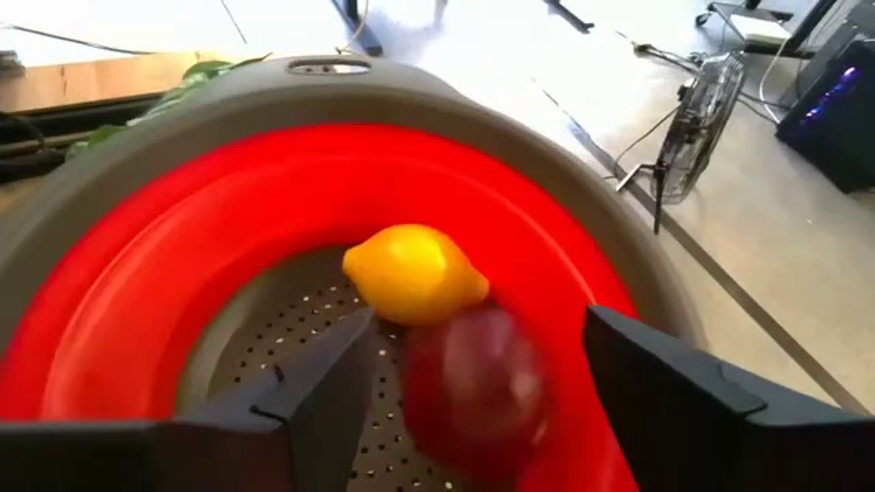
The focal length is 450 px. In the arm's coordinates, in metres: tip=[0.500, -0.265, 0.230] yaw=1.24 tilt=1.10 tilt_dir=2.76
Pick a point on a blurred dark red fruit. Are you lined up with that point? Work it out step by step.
Blurred dark red fruit: pixel (479, 376)
Where the gripper would land if lowered vertically: (455, 424)
Offset right in the picture ≈ 0.007 m
Offset up in the picture ≈ 0.015 m
Picture right, in the arm's axes = (cos(yaw), sin(yaw)) = (cos(1.24), sin(1.24)) = (0.325, 0.946)
Picture up, in the arm's axes = (-sin(yaw), cos(yaw)) = (-0.946, 0.325)
Move = offset right * picture right + offset up * picture up = 0.007 * (0.325, 0.946) + 0.015 * (-0.946, 0.325) = (-0.012, 0.011) m
New position = tip + move = (0.500, -0.265) + (-0.012, 0.011) = (0.488, -0.254) m
Distance to move = sqrt((-0.012)^2 + 0.011^2) = 0.016 m
Lined up (within 0.02 m)? 0.016 < 0.02, so yes
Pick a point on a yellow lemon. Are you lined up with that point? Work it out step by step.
Yellow lemon: pixel (412, 275)
Where the gripper would land if lowered vertically: (455, 424)
Offset right in the picture ≈ -0.020 m
Offset up in the picture ≈ 0.048 m
Picture right, in the arm's axes = (cos(yaw), sin(yaw)) = (cos(1.24), sin(1.24)) = (0.325, 0.946)
Picture up, in the arm's axes = (-sin(yaw), cos(yaw)) = (-0.946, 0.325)
Move = offset right * picture right + offset up * picture up = -0.020 * (0.325, 0.946) + 0.048 * (-0.946, 0.325) = (-0.052, -0.003) m
New position = tip + move = (0.500, -0.265) + (-0.052, -0.003) = (0.448, -0.268) m
Distance to move = sqrt((-0.052)^2 + (-0.003)^2) = 0.052 m
Lined up (within 0.02 m)? 0.052 >= 0.02, so no
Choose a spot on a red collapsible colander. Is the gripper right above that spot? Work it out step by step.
Red collapsible colander: pixel (125, 293)
Where the gripper would land if lowered vertically: (455, 424)
Offset right in the picture ≈ -0.111 m
Offset up in the picture ≈ 0.024 m
Picture right, in the arm's axes = (cos(yaw), sin(yaw)) = (cos(1.24), sin(1.24)) = (0.325, 0.946)
Picture up, in the arm's axes = (-sin(yaw), cos(yaw)) = (-0.946, 0.325)
Move = offset right * picture right + offset up * picture up = -0.111 * (0.325, 0.946) + 0.024 * (-0.946, 0.325) = (-0.059, -0.097) m
New position = tip + move = (0.500, -0.265) + (-0.059, -0.097) = (0.441, -0.362) m
Distance to move = sqrt((-0.059)^2 + (-0.097)^2) = 0.114 m
Lined up (within 0.02 m)? 0.114 >= 0.02, so no
